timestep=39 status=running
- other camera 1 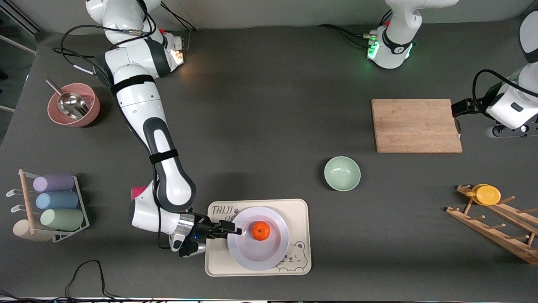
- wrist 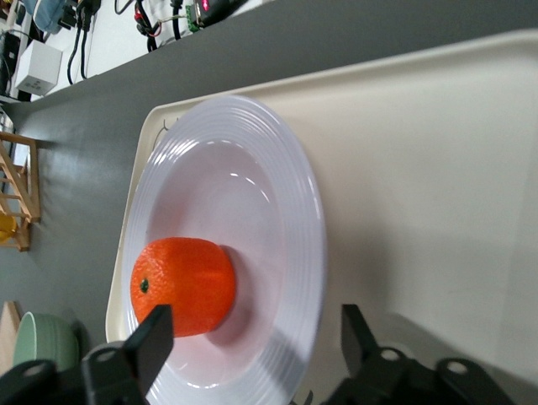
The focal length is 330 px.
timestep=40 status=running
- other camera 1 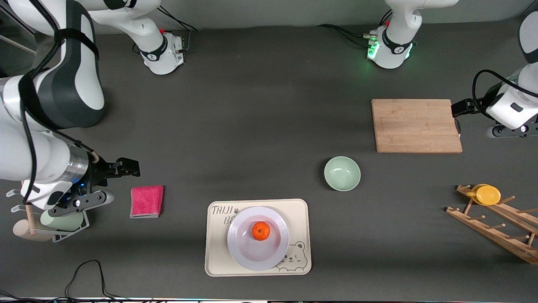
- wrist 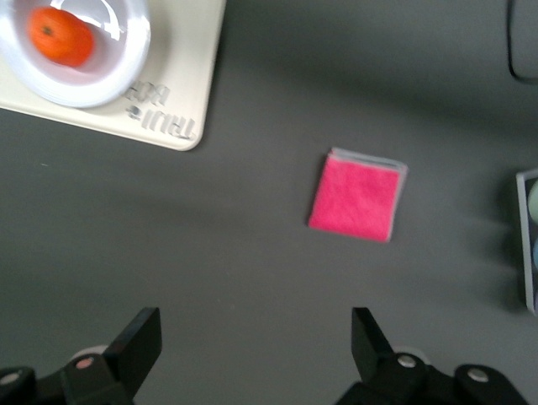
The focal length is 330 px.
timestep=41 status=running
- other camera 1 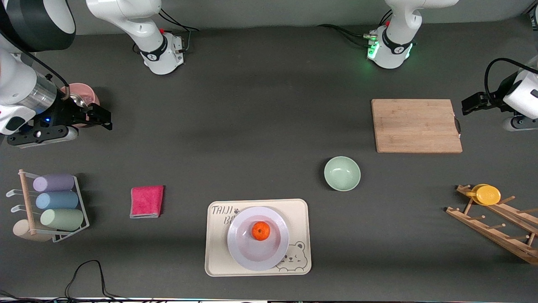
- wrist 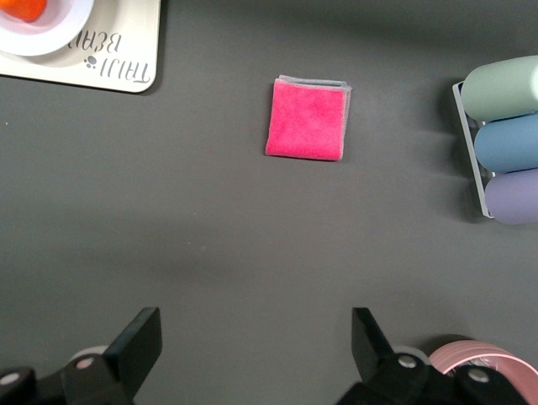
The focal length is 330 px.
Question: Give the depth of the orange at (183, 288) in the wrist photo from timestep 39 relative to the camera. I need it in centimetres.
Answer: Around 20.0 cm.

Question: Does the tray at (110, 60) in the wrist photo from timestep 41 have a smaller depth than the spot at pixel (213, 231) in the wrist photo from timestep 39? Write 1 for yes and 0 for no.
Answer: 0

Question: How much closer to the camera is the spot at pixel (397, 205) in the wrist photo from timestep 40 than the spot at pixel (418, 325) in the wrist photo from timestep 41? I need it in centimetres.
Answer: 8.4 cm.

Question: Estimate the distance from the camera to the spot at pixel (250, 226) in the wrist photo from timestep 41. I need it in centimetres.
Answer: Around 55.1 cm.

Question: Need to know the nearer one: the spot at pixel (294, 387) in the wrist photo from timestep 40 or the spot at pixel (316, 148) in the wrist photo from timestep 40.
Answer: The spot at pixel (316, 148) in the wrist photo from timestep 40.

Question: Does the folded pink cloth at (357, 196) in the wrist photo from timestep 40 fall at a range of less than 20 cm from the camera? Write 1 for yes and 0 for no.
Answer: 0

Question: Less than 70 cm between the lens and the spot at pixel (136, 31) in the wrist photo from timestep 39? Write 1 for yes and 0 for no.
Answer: 1

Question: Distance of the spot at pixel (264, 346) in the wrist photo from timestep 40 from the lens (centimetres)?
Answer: Around 56.5 cm.

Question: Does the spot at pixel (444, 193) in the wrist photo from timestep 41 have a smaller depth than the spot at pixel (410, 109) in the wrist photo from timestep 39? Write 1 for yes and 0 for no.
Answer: 0

